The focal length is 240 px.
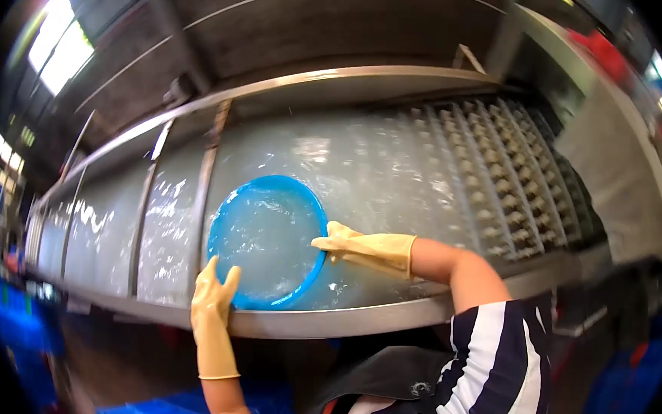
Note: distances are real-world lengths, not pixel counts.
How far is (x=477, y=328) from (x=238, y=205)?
644 millimetres

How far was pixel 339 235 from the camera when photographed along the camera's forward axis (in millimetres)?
496

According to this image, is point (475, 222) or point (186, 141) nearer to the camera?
point (475, 222)

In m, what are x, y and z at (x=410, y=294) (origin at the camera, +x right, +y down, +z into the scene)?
(0.187, 0.206, 0.511)

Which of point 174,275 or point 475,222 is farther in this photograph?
point 174,275

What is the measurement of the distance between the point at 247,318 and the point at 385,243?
0.32 metres

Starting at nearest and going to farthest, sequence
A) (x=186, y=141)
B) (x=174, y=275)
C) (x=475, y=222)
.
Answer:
(x=475, y=222), (x=174, y=275), (x=186, y=141)

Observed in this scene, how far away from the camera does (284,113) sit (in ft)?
2.64

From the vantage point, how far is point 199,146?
0.77 metres

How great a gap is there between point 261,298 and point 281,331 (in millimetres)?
167

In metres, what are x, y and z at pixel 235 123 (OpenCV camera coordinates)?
(-0.378, -0.332, 0.842)

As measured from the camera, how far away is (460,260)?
32.5cm

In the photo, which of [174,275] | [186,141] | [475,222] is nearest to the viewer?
[475,222]

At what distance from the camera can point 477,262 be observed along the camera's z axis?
1.008 feet

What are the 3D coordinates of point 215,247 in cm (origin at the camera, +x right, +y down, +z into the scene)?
(-34.0, 11.6, 63.2)

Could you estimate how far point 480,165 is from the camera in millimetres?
619

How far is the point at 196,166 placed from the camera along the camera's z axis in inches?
31.08

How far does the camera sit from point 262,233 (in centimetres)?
62.2

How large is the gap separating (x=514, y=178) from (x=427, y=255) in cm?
48.8

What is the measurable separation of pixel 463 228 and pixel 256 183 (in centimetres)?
59.9

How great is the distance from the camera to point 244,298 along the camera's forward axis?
22.28 inches

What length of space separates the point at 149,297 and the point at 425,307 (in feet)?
2.75
